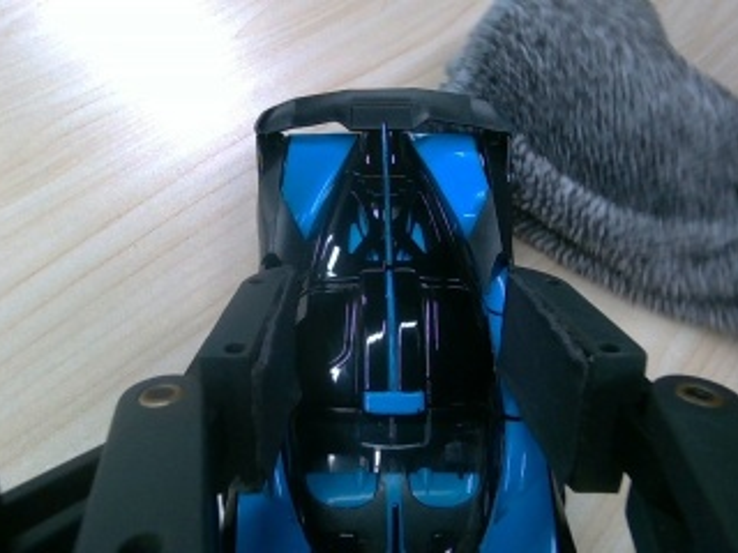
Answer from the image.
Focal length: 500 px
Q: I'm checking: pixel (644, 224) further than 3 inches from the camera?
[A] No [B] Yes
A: [B]
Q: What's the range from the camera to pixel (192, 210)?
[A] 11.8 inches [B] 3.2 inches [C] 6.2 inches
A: [C]
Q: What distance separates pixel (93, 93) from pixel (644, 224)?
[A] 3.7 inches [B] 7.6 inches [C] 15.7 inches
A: [B]
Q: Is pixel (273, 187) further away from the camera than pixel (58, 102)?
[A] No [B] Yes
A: [A]
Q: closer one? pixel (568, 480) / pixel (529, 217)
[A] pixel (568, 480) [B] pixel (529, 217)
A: [A]
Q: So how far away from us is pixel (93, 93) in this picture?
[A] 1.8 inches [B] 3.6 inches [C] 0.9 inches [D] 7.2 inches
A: [D]
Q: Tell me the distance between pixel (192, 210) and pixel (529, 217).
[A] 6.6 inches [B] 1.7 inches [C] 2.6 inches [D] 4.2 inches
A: [D]
